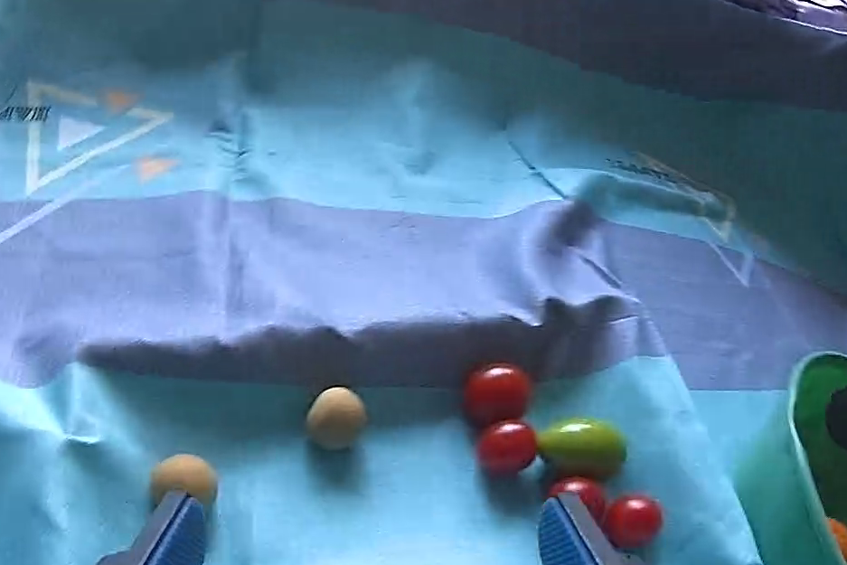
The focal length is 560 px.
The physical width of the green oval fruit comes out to 27 millimeters.
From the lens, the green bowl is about 194 millimeters away.
